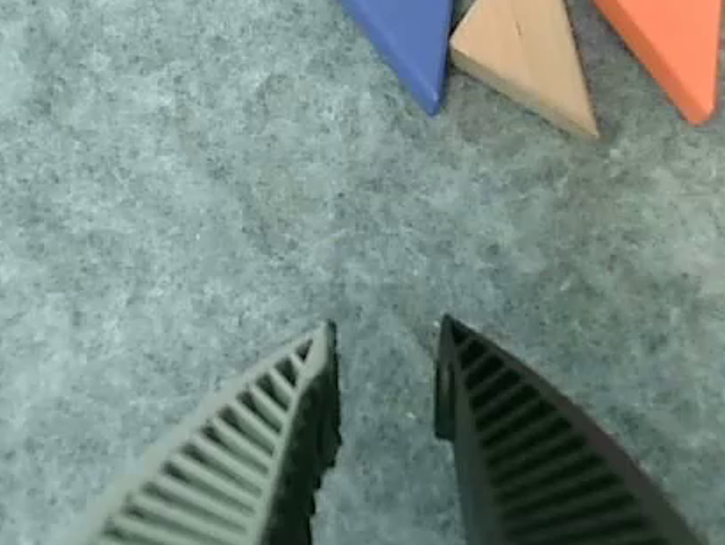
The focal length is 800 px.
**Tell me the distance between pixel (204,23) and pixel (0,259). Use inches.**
roughly 2.4 in

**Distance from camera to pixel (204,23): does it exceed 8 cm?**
Yep

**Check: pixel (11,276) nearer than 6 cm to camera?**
Nope

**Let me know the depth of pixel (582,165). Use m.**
About 0.156 m from the camera.

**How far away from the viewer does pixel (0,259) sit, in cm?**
About 15.8 cm.

